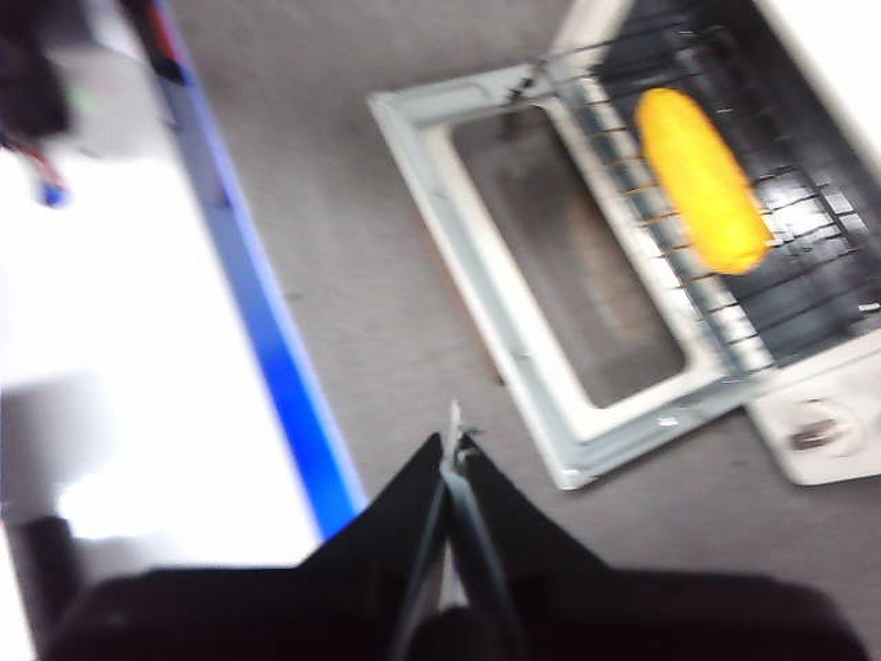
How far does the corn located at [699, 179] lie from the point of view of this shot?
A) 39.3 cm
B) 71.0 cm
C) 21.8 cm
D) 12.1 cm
A

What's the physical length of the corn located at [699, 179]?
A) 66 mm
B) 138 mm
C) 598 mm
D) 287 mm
B

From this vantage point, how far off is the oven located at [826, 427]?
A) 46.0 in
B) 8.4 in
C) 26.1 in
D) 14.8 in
D

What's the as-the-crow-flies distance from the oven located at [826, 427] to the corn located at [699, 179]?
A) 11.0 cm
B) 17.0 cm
B

